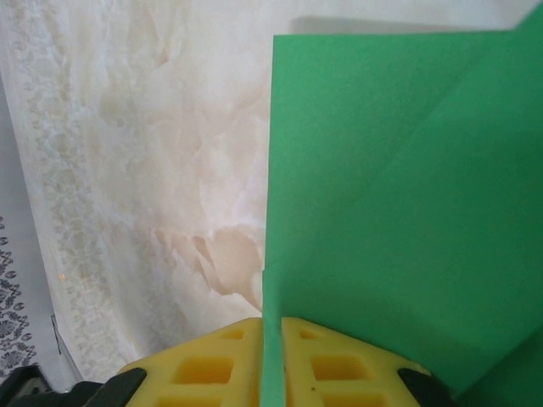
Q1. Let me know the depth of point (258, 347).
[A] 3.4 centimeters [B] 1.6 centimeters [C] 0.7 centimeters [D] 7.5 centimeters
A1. D

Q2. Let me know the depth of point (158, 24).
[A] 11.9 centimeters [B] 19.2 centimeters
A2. A

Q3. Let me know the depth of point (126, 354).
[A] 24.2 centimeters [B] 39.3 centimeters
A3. A

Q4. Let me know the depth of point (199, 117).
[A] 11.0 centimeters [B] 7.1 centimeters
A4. A

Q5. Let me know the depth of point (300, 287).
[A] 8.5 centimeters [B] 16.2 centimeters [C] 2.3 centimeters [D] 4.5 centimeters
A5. A

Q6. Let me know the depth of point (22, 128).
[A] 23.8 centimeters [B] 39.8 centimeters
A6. B

